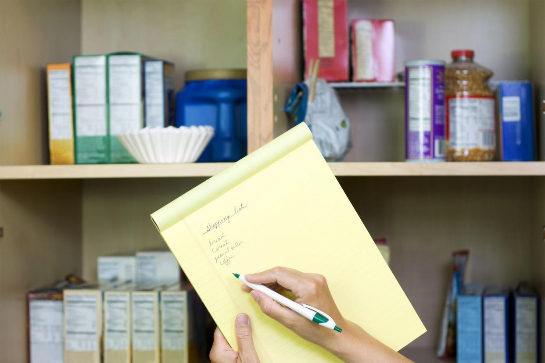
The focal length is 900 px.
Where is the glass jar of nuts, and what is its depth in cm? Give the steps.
Pixel: (468, 110)
Edge pixels: (464, 50), (473, 160)
Size in pixels = sqrt((473 - 464)^2 + (160 - 50)^2) = 110 px
Actual size: about 17.8 cm
Depth = focal length * actual size / size in pixels = 900 * 17.8 / 110 = 145.6 cm
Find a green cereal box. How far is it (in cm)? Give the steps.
Pixel: (90, 109)
Edge pixels: (89, 56), (91, 162)
Size in pixels = sqrt((91 - 89)^2 + (162 - 56)^2) = 106 px
Actual size: about 18.5 cm
Depth = focal length * actual size / size in pixels = 900 * 18.5 / 106 = 157.1 cm
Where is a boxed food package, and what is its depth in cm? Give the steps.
Pixel: (124, 101)
Edge pixels: (120, 162), (127, 54)
Size in pixels = sqrt((127 - 120)^2 + (162 - 54)^2) = 108 px
Actual size: about 18.8 cm
Depth = focal length * actual size / size in pixels = 900 * 18.8 / 108 = 156.7 cm
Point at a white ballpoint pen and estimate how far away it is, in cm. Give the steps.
Pixel: (295, 306)
Edge pixels: (234, 274), (342, 329)
Size in pixels = sqrt((342 - 234)^2 + (329 - 274)^2) = 121 px
Actual size: about 14.7 cm
Depth = focal length * actual size / size in pixels = 900 * 14.7 / 121 = 109.3 cm
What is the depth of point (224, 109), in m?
1.59
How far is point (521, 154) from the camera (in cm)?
146.0
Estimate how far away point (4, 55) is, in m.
1.48
